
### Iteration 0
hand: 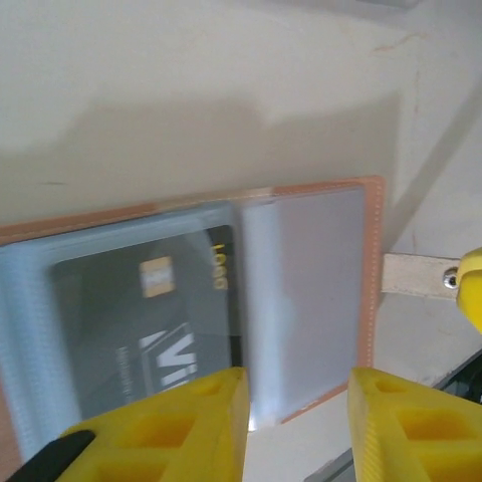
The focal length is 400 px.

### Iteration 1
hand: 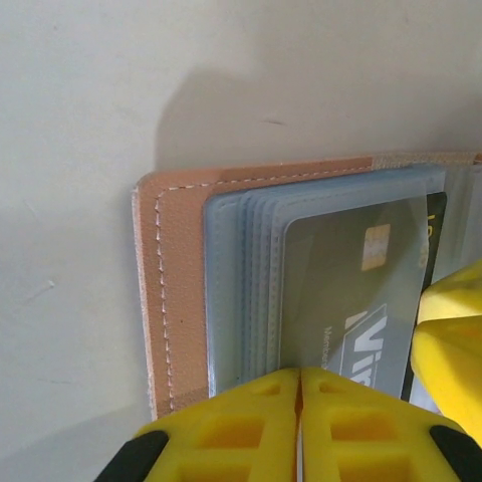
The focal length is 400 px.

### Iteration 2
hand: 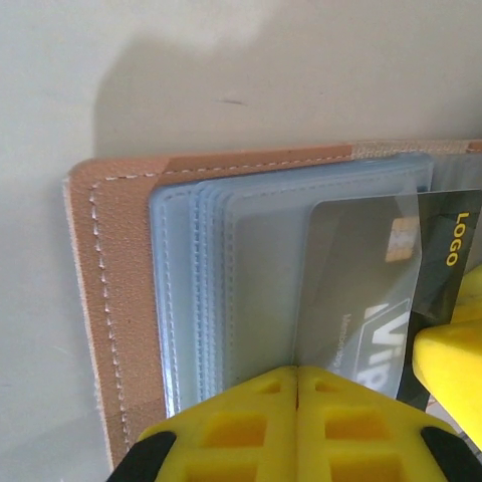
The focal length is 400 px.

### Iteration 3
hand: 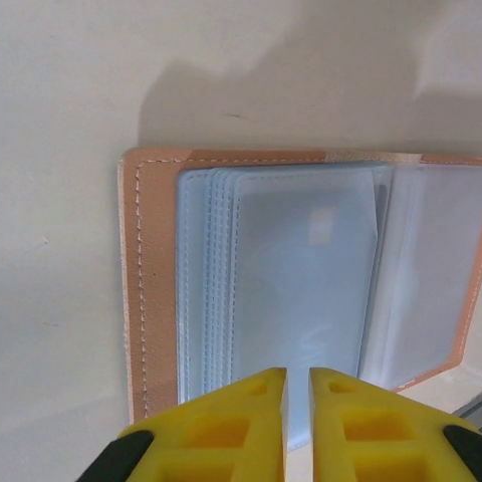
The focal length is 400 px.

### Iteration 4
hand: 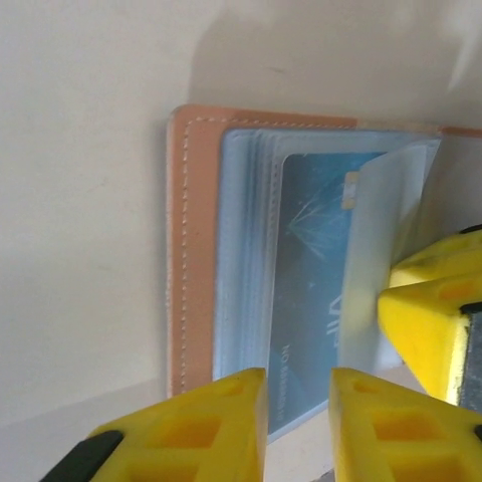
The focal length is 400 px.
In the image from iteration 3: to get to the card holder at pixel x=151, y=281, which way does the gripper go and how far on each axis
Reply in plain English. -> Shift 0.035 metres to the left, 0.022 metres up and 0.011 metres forward.
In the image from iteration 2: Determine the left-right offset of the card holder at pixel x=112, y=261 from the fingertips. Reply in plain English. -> Probably 0.033 metres to the left.
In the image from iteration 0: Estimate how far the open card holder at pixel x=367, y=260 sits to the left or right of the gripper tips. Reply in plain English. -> 0.033 metres to the right.
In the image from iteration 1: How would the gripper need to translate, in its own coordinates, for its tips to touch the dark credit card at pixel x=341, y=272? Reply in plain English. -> It's 0.010 metres to the right, 0.026 metres up and 0.009 metres forward.
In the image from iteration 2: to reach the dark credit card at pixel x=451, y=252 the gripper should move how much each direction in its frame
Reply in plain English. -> Shift 0.043 metres to the right, 0.020 metres up and 0.030 metres forward.
